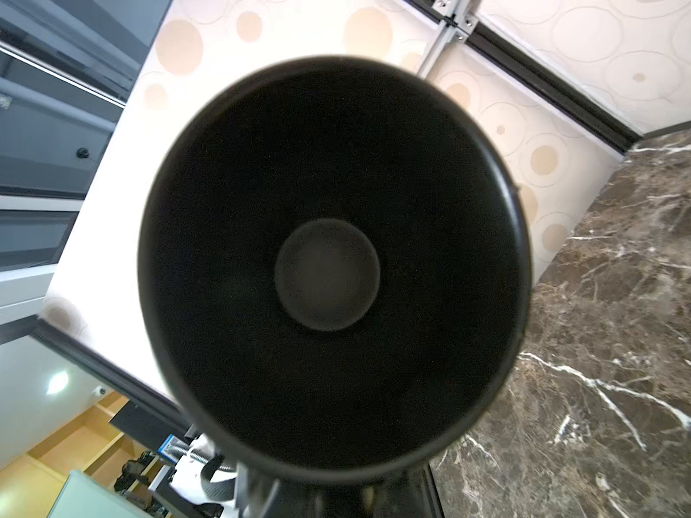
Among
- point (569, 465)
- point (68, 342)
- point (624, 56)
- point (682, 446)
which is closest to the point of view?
point (682, 446)

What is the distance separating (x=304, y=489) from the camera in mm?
61

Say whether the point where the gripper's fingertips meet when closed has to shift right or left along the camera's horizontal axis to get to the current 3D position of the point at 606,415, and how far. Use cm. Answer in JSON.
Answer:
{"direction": "right", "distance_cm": 31.5}

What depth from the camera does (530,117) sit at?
0.607 metres

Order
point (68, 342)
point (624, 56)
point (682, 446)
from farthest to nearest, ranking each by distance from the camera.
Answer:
1. point (68, 342)
2. point (624, 56)
3. point (682, 446)

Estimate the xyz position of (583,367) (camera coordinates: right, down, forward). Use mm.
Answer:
(333, 143, 406)

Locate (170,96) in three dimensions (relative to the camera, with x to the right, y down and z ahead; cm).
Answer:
(-38.2, -33.1, 62.7)

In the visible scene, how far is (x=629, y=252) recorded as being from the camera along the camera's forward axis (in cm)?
43.5

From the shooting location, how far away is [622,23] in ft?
1.392

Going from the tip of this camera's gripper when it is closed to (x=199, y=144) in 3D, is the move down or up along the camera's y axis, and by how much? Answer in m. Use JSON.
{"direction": "up", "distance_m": 0.074}

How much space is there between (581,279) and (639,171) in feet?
0.674

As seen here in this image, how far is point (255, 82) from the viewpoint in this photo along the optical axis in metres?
0.064

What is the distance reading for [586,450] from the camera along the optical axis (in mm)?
349

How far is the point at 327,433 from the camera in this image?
7.5cm

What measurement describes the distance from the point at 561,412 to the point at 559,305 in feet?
0.578

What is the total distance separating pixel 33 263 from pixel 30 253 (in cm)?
15.7

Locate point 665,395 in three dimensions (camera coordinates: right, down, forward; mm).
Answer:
(342, 136, 310)

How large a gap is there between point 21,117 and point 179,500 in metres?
3.010

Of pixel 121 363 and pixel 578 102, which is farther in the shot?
pixel 121 363

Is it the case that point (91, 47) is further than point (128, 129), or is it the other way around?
point (91, 47)

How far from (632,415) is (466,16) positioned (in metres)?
0.645

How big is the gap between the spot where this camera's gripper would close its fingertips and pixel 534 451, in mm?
458

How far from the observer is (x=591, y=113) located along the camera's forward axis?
0.577 m

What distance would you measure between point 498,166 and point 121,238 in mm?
823

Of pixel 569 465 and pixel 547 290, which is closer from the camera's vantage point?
pixel 569 465

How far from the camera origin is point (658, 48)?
42.2cm

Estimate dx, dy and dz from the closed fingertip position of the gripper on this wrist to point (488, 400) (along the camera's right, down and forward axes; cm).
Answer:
(3.0, -2.2, -3.5)
